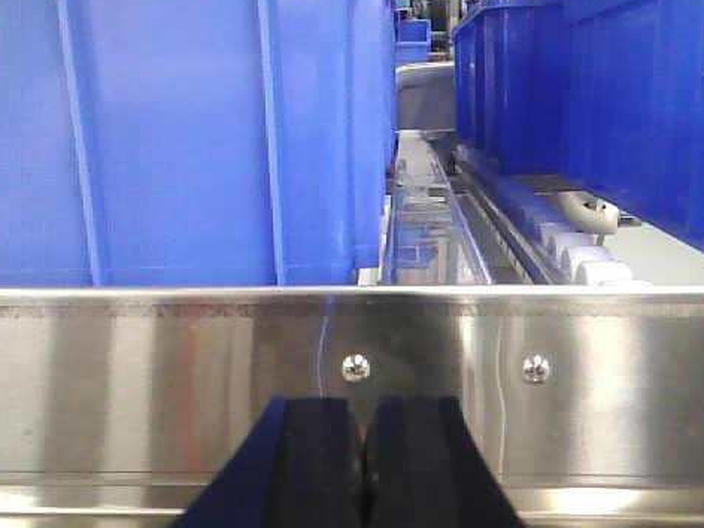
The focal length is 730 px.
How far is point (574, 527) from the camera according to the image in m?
0.244

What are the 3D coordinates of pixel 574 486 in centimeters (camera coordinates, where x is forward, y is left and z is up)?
(24.0, -7.1, -7.1)

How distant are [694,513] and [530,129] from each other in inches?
22.83

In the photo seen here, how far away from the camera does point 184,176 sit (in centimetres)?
24.7

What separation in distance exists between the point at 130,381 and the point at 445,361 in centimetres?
11.0

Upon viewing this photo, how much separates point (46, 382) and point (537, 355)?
170 millimetres

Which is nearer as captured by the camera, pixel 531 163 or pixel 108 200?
pixel 108 200

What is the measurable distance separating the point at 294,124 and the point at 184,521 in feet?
0.583

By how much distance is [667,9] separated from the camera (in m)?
0.404

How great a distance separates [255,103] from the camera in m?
0.241

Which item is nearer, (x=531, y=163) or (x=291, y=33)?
(x=291, y=33)

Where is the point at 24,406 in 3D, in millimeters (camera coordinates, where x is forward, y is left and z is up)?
(262, 115, -50)

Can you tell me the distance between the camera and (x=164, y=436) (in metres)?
0.260

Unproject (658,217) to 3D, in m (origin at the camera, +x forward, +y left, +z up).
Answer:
(0.421, -0.174, 0.027)

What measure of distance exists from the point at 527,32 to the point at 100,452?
635 mm

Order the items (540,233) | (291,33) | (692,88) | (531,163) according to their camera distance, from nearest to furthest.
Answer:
(291,33) < (692,88) < (540,233) < (531,163)

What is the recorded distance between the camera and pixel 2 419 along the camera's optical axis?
0.263 metres

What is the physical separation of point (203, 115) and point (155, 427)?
109mm

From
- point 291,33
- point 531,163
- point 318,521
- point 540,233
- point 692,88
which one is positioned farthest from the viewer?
point 531,163

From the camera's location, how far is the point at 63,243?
0.261 meters

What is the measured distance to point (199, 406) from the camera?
262 millimetres

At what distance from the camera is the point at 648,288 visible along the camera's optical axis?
236 millimetres

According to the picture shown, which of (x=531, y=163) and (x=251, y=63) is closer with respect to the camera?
(x=251, y=63)
